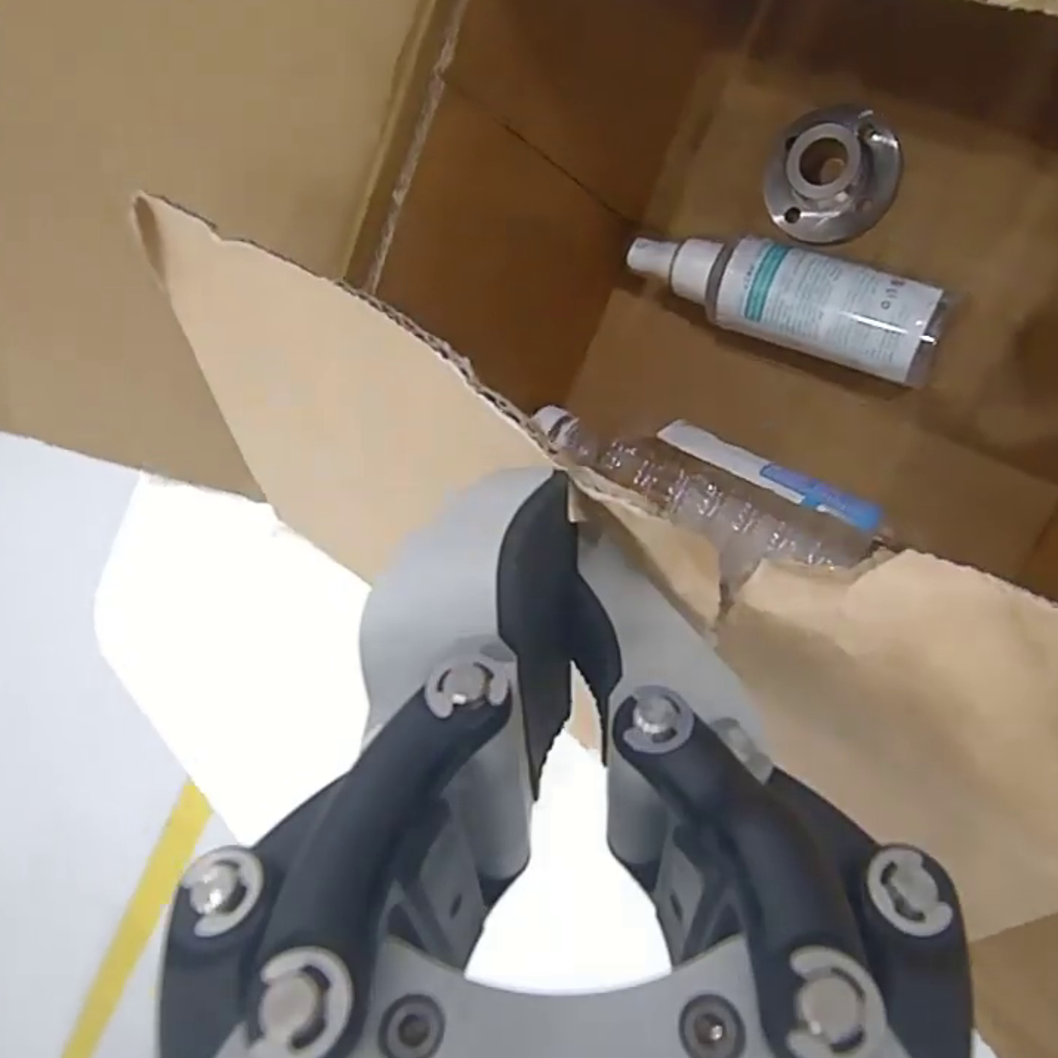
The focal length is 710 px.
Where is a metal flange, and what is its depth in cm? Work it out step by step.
Position in the image: (832, 170)
Endpoints: (803, 118), (861, 234)
Apparent size = √((861 − 803)² + (234 − 118)²) = 130 px
Actual size ≈ 5.4 cm
Depth = focal length × actual size ÷ apparent size = 710 × 5.4 ÷ 130 = 29.5 cm
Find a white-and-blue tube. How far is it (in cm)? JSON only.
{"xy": [780, 475], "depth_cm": 27.7}
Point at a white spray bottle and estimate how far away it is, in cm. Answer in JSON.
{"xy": [798, 295], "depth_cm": 28.0}
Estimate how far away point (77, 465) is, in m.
1.607
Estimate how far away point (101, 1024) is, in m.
1.763
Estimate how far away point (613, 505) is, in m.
0.132
